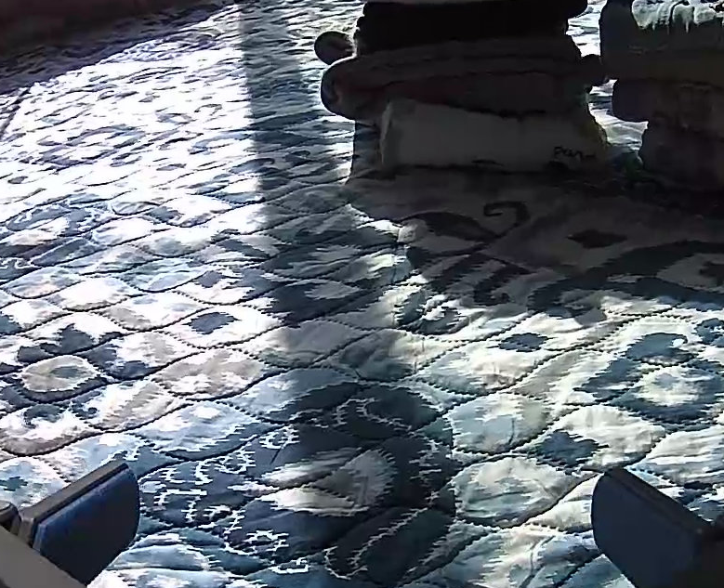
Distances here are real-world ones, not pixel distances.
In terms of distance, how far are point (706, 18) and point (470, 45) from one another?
0.685 feet

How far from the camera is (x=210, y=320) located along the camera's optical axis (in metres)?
0.477

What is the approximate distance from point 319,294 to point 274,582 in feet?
0.727

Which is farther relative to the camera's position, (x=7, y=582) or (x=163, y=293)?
(x=163, y=293)

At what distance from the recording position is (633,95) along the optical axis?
1.866 ft

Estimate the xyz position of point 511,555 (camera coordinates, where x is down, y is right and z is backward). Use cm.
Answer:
(12.7, 7.3, -31.4)

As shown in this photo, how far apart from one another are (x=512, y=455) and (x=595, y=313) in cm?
13.1

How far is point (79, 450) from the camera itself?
0.392 metres

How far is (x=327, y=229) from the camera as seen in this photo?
552mm

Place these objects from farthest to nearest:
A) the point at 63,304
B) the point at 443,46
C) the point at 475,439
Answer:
the point at 443,46 > the point at 63,304 > the point at 475,439

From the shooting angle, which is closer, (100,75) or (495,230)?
(495,230)

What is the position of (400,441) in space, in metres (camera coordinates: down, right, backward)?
(0.082, 0.021, -0.378)

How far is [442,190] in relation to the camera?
58.1 centimetres

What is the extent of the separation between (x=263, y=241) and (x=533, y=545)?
32.6 centimetres

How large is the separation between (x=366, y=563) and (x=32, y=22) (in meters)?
1.361

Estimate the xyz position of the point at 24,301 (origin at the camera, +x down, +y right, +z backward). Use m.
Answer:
(0.005, -0.274, -0.517)

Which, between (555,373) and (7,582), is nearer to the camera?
(7,582)

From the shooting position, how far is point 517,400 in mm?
387

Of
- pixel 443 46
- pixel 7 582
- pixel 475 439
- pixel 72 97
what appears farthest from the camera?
pixel 72 97

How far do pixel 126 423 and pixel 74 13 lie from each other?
1168 millimetres

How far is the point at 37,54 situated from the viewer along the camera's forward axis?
47.20 inches

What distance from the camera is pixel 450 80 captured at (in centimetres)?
58.8

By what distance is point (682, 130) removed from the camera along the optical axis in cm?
54.9
